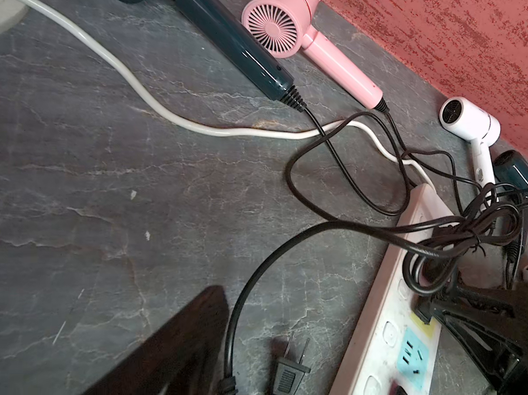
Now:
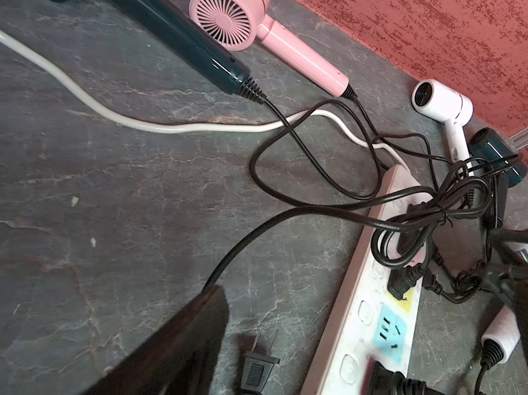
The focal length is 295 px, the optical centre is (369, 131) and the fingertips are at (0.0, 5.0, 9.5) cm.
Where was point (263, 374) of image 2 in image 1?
[294, 382]
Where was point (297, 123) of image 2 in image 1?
[333, 133]
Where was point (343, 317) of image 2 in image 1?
[369, 336]
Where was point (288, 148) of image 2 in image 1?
[322, 156]
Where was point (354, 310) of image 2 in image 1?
[379, 330]
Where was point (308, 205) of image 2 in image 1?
[340, 220]
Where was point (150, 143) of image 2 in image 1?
[200, 143]
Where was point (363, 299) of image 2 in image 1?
[388, 320]
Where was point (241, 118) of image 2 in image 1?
[281, 124]
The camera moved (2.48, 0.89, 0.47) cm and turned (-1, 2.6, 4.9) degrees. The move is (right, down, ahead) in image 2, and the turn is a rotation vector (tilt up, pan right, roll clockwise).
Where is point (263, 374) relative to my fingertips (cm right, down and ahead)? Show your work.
Same point in image 1: (294, 382)
Lens distortion: small
Corrected for the turn = (294, 382) rotated by (1, -2.6, -4.9) degrees = (302, 382)
Shift in x = 302 - 263 = 39 px
Pixels from centre = 302 - 369 = -67 px
Depth = (focal length * move right - pixels from centre * move ahead) / shift = (295 * 2.48 - (-67) * 0.47) / 39 = (731.6 - (-31.49)) / 39 = 763.09 / 39 = 19.6 cm
Right of the camera ≈ -7.1 cm
Down from the camera ≈ 15.2 cm
From the fingertips = (right, down, depth) - fingertips = (-7.1, 15.2, 19.6) - (0.0, 5.0, 9.5) = (-7.1, 10.2, 10.1) cm
Would the fingertips close on that exact spot? no
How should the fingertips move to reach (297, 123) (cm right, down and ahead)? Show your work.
Same point in image 1: (333, 133)
Lens distortion: small
Corrected for the turn = (333, 133) rotated by (1, -2.6, -4.9) degrees = (319, 132)
Shift in x = 319 - 297 = 22 px
Pixels from centre = 319 - 369 = -50 px
Depth = (focal length * move right - pixels from centre * move ahead) / shift = (295 * 2.48 - (-50) * 0.47) / 22 = (731.6 - (-23.5)) / 22 = 755.1 / 22 = 34.3 cm
Right of the camera = (x - centre x) * depth / focal length = (297 - 369) * 34.3 / 295 = -8.4 cm
Down from the camera = (y - centre y) * depth / focal length = (123 - 131) * 34.3 / 295 = -0.9 cm
From the fingertips = (right, down, depth) - fingertips = (-8.4, -0.9, 34.3) - (0.0, 5.0, 9.5) = (-8.4, -5.9, 24.8) cm
Would the fingertips close on that exact spot? no
